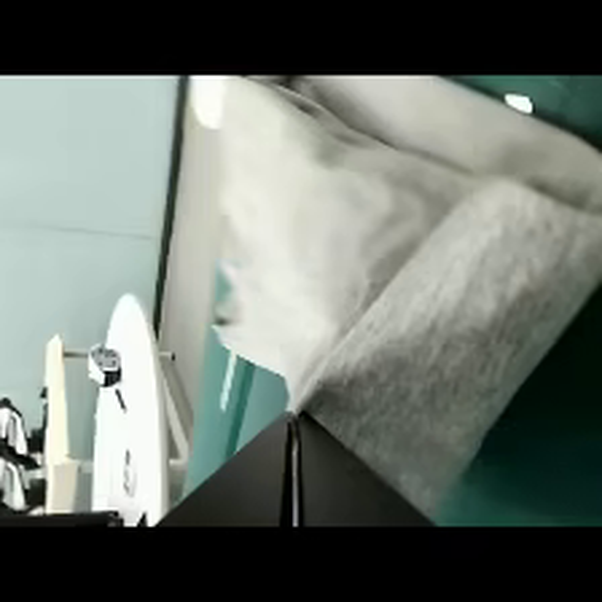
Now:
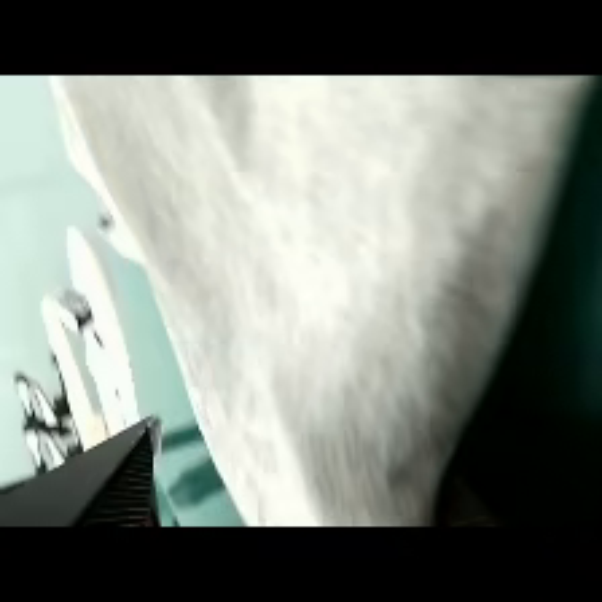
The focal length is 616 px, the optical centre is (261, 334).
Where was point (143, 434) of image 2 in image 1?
on the gripper
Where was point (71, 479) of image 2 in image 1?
on the gripper
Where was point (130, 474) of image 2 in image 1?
on the gripper
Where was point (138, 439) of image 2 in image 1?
on the gripper
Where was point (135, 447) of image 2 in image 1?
on the gripper
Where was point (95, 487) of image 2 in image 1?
on the gripper
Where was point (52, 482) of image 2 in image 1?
on the gripper
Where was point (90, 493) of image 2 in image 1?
on the gripper
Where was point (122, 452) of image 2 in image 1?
on the gripper
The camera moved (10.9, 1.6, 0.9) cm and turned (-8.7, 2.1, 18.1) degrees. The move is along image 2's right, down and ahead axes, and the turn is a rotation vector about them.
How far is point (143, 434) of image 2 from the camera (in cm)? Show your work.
Match in image 1: it moves with the camera, so can't triangulate
Estimated depth ≈ 15.0 cm
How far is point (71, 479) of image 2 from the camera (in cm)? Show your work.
Match in image 1: it moves with the camera, so can't triangulate
Estimated depth ≈ 12.3 cm
